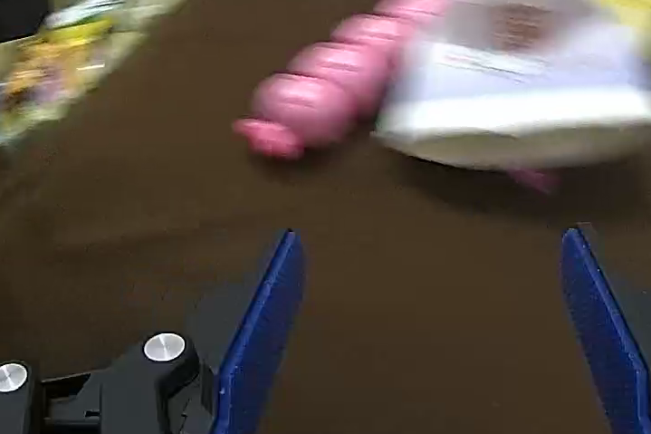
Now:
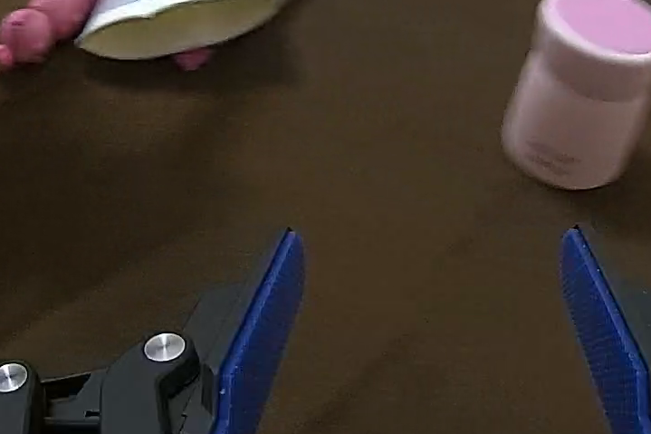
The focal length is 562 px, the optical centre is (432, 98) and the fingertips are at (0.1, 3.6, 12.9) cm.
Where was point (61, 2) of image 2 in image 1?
[359, 77]
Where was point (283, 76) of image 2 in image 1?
[644, 207]
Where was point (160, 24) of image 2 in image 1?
[522, 142]
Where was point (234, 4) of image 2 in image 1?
[617, 129]
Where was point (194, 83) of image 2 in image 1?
[535, 206]
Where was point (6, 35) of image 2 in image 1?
[282, 113]
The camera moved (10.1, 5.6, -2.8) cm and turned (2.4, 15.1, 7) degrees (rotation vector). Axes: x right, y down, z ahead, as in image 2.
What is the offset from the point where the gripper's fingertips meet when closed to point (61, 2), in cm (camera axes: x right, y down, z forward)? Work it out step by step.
In image 1: (359, 77)
Lens distortion: too large to triangulate
Depth by eye: about 24.0 cm
Right of the camera: about -19.1 cm
Down from the camera: about -5.0 cm
From the fingertips = (right, down, depth) - fingertips = (-19.1, -5.0, 24.0) - (0.1, 3.6, 12.9) = (-19.2, -8.6, 11.1) cm
If I closed now, would that point be between the fingertips? no
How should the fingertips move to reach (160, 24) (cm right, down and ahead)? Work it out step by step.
In image 1: (522, 142)
Lens distortion: too large to triangulate
Depth by eye: about 23.2 cm
Right of the camera: about -12.3 cm
Down from the camera: about -3.3 cm
From the fingertips = (right, down, depth) - fingertips = (-12.3, -3.3, 23.2) - (0.1, 3.6, 12.9) = (-12.4, -6.9, 10.3) cm
If I closed now, would that point be between the fingertips? no
